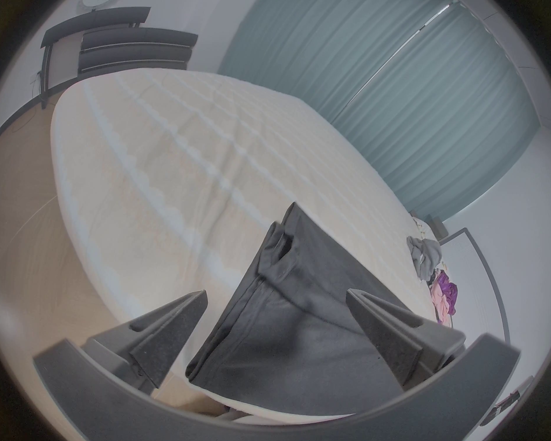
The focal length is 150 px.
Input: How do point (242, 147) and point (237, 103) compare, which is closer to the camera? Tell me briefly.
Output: Point (242, 147), by the look of it.
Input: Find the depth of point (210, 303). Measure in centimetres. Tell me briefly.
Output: Estimated at 10.5 centimetres.
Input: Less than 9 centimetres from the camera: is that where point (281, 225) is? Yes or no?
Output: No
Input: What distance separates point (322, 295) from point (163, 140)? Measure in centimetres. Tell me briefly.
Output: About 26.8 centimetres, straight-line.
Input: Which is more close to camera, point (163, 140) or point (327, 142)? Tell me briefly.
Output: Going with point (163, 140).
